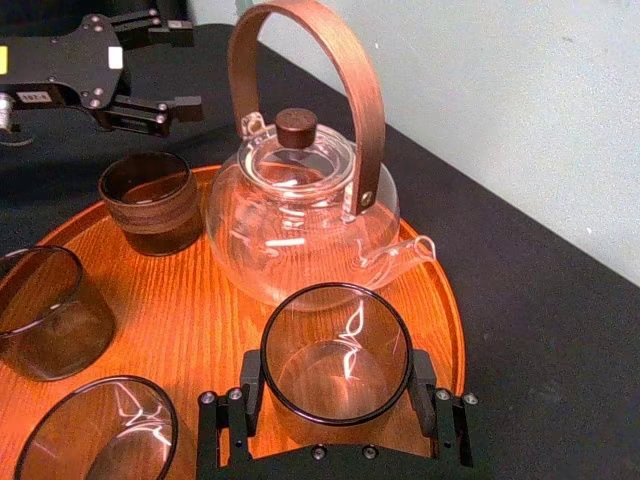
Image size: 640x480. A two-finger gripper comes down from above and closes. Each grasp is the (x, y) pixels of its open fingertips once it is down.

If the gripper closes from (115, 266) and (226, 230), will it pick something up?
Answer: No

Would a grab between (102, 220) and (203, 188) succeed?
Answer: Yes

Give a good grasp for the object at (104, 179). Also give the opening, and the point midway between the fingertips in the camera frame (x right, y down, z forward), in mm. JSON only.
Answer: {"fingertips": [[98, 222], [209, 190]], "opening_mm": 90, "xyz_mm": [-137, -33, 324]}

